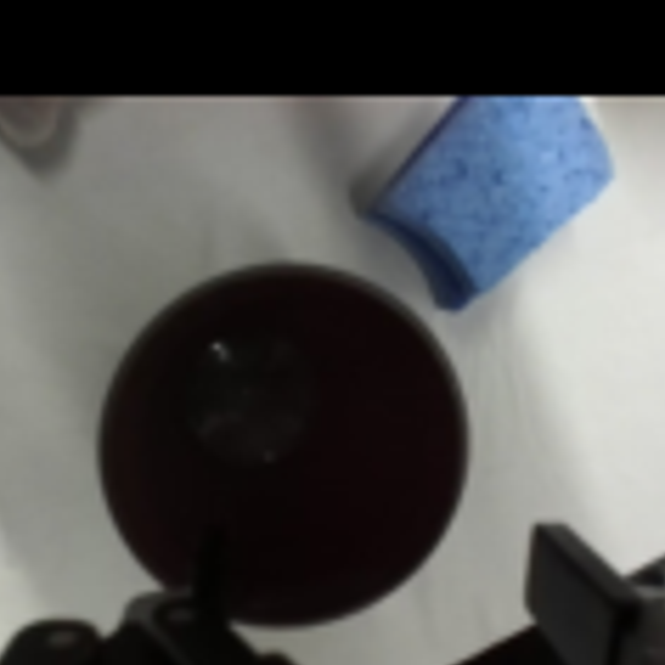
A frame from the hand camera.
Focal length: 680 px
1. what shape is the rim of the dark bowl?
round, a circle
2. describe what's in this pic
A wrist camera view looking down at a dark round bowl and a blue speckled sponge on a whitish surface, with black gripper parts along the bottom edge.
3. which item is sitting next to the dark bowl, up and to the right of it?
a blue sponge
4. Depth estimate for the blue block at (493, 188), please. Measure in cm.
About 27.0 cm
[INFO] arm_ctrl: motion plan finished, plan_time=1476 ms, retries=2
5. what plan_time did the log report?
1476 ms
